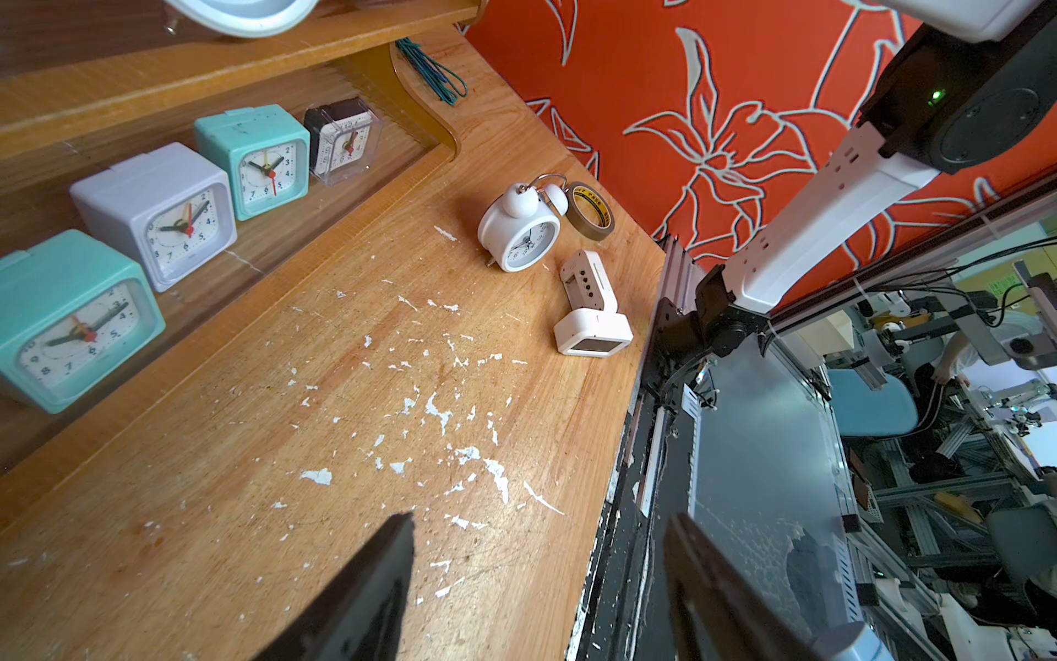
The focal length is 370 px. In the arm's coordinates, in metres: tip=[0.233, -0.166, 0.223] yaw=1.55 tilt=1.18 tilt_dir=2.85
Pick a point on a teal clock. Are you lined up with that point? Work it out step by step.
Teal clock: at (104, 318)
Going straight down, the gripper lands at: (354, 575)
Gap right in the image ≈ -0.155 m
Gap up in the image ≈ 0.093 m
Image right, in the arm's axes = (cos(yaw), sin(yaw)) = (cos(1.55), sin(1.55)) = (0.021, 1.000)
Image up, in the arm's axes = (-sin(yaw), cos(yaw)) = (-1.000, 0.021)
Move = gap right × image right + gap up × image up = -0.155 × (0.021, 1.000) + 0.093 × (-1.000, 0.021) = (-0.096, -0.153) m
New position = tip + move = (0.233, -0.166) + (-0.096, -0.153) = (0.137, -0.319) m
Distance to move = √((-0.096)² + (-0.153)²) = 0.181 m
Lined up (within 0.02 m)? 0.181 ≥ 0.02, so no
